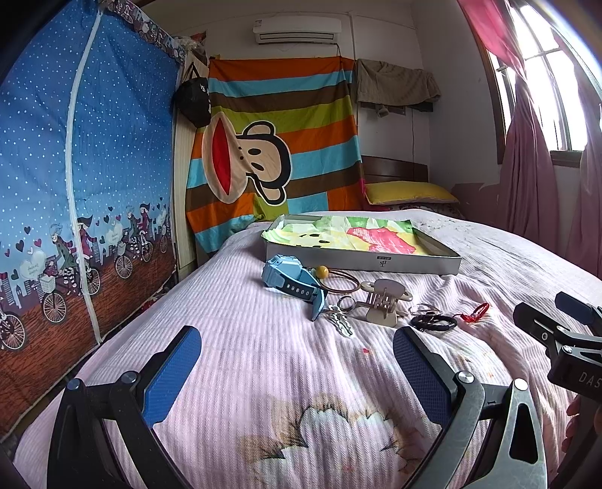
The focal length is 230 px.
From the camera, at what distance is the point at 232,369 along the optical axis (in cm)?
14.8

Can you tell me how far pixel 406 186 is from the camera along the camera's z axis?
1.410m

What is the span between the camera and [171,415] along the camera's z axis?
105 mm

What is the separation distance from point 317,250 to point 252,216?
117.2 cm

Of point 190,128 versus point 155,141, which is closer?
point 155,141

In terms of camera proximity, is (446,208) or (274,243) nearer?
(274,243)

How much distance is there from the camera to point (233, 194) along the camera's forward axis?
139.8cm

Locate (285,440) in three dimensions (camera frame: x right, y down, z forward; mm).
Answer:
(-7, 106, 107)

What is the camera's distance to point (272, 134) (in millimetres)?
1605

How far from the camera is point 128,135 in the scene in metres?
0.658

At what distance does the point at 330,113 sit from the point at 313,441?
1997 mm

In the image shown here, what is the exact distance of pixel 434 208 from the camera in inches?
51.98

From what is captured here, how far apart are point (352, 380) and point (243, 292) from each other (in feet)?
0.510

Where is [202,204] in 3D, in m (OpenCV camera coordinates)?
(-0.629, -0.379, 1.415)

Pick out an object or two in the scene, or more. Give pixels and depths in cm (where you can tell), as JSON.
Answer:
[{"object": "yellow pillow", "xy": [410, 193], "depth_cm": 133.2}, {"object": "blue printed wardrobe", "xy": [75, 180]}, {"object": "blue watch", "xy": [291, 278], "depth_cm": 26.5}, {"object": "red braided bracelet", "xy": [477, 313]}, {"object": "yellow bead", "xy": [322, 272], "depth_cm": 31.5}, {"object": "black cord bracelet", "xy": [433, 322]}]

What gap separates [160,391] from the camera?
2.55 inches

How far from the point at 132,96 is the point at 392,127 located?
1.934 m

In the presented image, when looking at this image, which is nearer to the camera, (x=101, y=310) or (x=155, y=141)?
(x=101, y=310)
